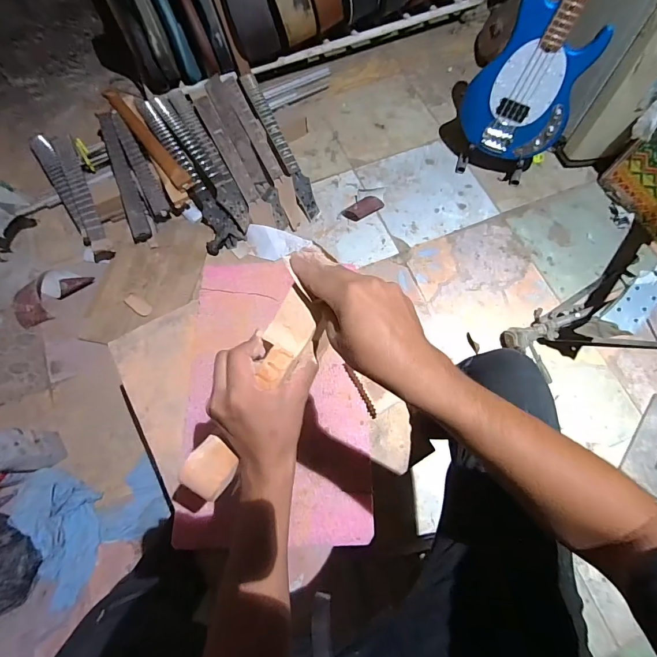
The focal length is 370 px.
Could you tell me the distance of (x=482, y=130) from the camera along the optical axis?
1233mm

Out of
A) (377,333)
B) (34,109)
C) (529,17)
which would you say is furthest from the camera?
(34,109)

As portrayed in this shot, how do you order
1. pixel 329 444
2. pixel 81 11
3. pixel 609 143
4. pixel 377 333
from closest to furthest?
pixel 377 333
pixel 329 444
pixel 609 143
pixel 81 11

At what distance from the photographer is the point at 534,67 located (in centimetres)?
107.5

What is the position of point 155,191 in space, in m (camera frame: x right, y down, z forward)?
(-0.601, -0.477, 1.282)

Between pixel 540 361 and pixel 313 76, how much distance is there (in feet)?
4.648

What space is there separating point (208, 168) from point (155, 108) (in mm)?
402

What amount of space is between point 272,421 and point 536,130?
1307 millimetres

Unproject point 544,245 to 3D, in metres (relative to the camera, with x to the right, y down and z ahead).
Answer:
(0.737, -0.282, 1.256)

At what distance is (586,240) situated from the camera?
1.250 meters

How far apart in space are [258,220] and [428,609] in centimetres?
113.9

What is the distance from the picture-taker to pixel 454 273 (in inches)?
48.20

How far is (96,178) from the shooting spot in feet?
4.297

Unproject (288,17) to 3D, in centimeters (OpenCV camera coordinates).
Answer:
(-13.9, -109.7, 129.9)

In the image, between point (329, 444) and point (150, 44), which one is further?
point (150, 44)

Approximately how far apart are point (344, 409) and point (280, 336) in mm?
367

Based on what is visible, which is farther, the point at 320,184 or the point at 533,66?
the point at 320,184

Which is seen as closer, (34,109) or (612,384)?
(612,384)

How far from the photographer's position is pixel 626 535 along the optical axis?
26.6cm

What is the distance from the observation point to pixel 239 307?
0.769 m

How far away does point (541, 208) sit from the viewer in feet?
4.257

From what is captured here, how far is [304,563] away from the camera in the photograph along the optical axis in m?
0.968

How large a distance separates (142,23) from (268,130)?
49.8 centimetres
